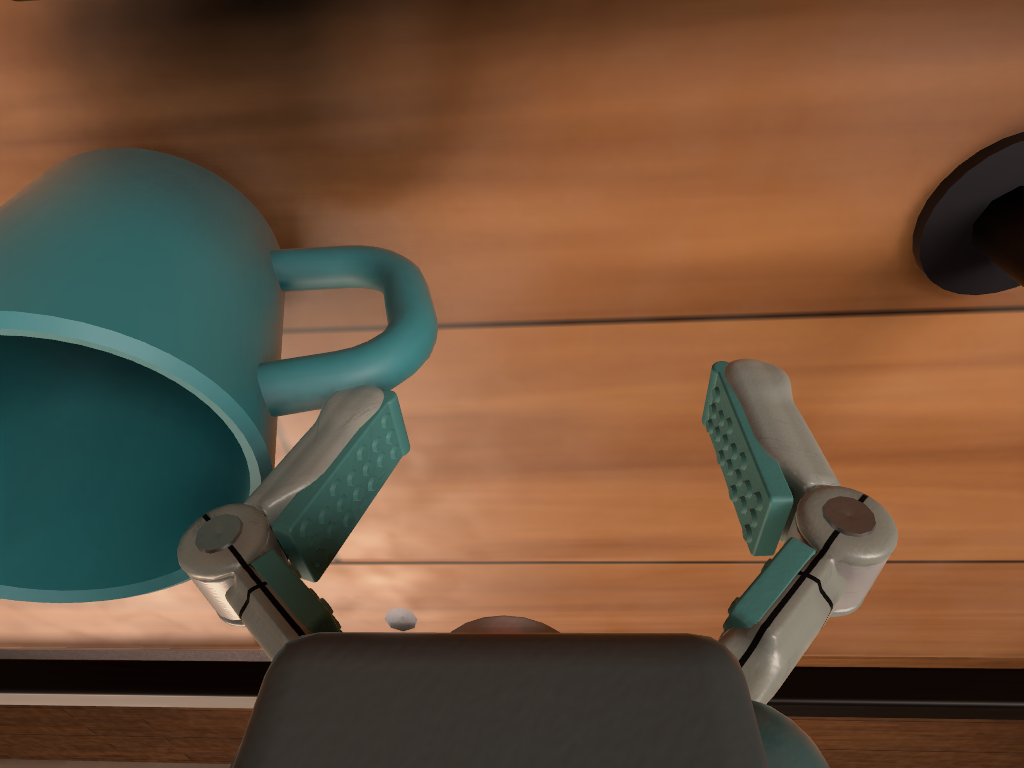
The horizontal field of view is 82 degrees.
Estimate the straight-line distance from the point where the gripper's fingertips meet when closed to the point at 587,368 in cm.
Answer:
7.6

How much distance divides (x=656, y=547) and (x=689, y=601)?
49 millimetres

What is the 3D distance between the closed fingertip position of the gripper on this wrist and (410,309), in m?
0.03

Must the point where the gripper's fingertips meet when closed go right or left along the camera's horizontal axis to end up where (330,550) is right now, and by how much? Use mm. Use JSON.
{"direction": "left", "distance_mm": 36}

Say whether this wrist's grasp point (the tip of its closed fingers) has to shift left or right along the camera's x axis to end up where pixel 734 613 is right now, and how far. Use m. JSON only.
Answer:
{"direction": "right", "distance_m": 0.024}

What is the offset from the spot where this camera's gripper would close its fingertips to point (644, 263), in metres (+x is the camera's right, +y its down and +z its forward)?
(0.033, -0.037, 0.047)

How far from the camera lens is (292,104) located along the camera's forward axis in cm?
14.3

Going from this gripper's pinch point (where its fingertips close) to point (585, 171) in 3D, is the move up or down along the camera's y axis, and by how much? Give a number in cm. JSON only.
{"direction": "up", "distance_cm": 5.7}

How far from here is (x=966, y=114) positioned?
13.9 cm

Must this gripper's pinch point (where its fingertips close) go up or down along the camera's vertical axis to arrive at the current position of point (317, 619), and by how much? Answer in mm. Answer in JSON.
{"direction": "down", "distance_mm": 29}

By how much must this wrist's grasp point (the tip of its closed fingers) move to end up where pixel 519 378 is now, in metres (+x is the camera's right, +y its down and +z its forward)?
(-0.002, -0.004, 0.076)

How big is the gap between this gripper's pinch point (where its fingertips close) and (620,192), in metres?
0.07

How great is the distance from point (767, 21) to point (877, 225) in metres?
0.06

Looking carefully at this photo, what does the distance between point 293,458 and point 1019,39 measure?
0.17m

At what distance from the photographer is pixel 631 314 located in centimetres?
17.8

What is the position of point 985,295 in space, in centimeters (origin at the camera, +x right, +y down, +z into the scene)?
(13.7, -2.6, 17.0)

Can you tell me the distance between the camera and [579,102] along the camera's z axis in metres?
0.14

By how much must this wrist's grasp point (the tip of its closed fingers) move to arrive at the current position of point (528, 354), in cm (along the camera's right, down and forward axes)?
(0.1, -1.2, 7.0)

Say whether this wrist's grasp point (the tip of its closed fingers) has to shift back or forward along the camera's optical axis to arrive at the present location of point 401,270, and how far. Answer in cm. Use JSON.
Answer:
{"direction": "forward", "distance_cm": 2.0}

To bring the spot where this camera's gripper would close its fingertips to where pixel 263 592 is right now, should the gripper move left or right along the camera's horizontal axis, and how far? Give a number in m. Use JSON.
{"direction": "left", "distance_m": 0.039}
